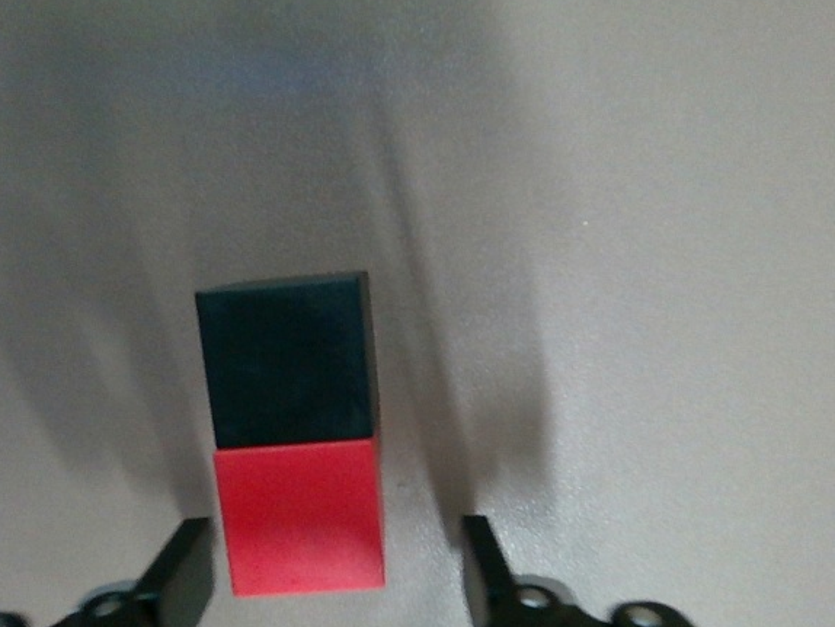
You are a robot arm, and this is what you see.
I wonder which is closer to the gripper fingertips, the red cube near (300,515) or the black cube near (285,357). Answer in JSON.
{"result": "red cube"}
